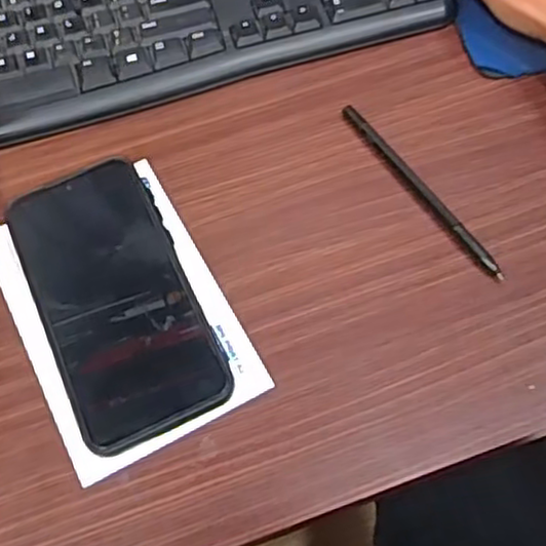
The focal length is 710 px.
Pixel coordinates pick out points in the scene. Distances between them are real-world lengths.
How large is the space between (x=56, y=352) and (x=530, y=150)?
296 mm

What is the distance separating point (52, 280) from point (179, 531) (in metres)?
0.149

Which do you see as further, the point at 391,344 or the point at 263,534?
the point at 391,344

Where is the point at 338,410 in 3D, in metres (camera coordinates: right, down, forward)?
(0.033, 0.069, 0.360)

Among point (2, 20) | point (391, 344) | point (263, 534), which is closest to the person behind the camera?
point (263, 534)

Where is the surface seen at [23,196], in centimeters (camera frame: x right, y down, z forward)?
(-14.5, -4.4, 40.5)

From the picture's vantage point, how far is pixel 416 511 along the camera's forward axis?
2.079ft

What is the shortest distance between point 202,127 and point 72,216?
3.85 inches

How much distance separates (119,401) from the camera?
1.145 feet

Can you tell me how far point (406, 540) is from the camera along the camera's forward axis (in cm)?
63.3

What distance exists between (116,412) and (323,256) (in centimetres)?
14.2

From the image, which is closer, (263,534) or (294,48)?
(263,534)

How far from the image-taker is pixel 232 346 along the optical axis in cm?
37.5

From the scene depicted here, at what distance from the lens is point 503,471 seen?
59.2cm

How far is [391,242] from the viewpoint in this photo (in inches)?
15.84

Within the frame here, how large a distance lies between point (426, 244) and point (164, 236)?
14.7 centimetres

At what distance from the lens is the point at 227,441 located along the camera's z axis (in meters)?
0.355

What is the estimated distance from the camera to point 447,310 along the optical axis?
384 mm

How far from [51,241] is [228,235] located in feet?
0.326

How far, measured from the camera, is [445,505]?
0.619 meters

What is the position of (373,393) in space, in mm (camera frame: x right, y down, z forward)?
(51, 62, 364)

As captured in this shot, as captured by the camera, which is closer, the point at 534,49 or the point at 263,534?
the point at 263,534

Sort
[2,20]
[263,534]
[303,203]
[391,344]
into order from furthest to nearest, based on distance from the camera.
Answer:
1. [2,20]
2. [303,203]
3. [391,344]
4. [263,534]
